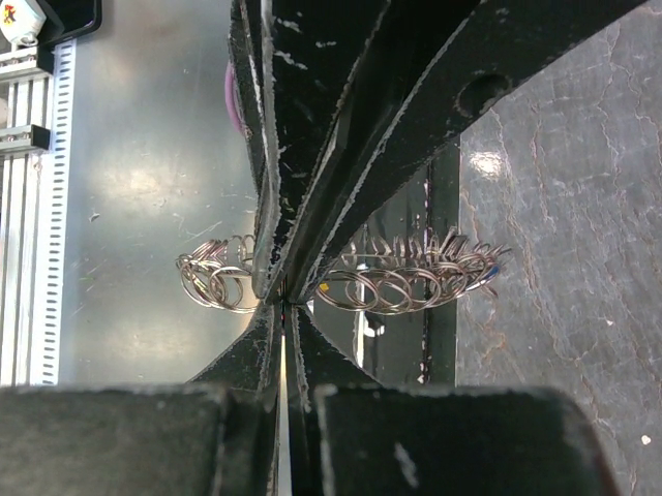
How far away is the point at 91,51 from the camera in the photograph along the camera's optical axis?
57.1cm

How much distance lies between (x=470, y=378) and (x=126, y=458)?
17.28 inches

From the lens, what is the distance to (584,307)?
40.9cm

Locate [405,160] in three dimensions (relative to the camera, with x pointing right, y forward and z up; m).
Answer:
(0.014, 0.087, 0.017)

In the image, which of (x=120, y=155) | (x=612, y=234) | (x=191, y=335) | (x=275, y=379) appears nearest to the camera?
(x=275, y=379)

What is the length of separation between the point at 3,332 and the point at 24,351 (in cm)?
5.0

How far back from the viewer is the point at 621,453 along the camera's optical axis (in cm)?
39.6

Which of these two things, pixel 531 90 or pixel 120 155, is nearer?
pixel 531 90

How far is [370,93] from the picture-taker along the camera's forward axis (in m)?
0.08

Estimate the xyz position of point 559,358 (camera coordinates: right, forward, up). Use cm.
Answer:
(20.0, 41.2, -9.8)

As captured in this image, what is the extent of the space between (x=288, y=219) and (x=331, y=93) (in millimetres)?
33

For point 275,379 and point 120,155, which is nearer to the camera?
point 275,379

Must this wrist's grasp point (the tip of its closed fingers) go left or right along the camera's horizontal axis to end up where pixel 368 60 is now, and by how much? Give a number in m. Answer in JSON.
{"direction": "right", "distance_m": 0.022}

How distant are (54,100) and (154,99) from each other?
0.17 m

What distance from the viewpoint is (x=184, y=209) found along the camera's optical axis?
0.52 m

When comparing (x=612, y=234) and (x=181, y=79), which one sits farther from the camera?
(x=181, y=79)

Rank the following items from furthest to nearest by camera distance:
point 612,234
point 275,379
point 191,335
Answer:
point 191,335 → point 612,234 → point 275,379

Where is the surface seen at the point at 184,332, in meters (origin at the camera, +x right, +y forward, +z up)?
(-0.173, 0.512, -0.100)

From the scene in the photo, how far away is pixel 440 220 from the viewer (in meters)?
0.45

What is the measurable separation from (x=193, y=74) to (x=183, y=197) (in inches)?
5.93

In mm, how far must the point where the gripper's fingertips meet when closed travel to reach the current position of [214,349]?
384

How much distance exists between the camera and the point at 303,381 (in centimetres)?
7.7

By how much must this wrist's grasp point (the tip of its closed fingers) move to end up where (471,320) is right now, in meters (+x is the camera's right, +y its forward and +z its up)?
(0.147, 0.284, -0.051)

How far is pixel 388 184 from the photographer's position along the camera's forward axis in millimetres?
92

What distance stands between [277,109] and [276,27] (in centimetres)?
1.5

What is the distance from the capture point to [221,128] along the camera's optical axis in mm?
512

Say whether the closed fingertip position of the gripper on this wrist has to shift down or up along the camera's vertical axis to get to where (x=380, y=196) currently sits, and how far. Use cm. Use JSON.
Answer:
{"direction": "up", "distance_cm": 2.9}
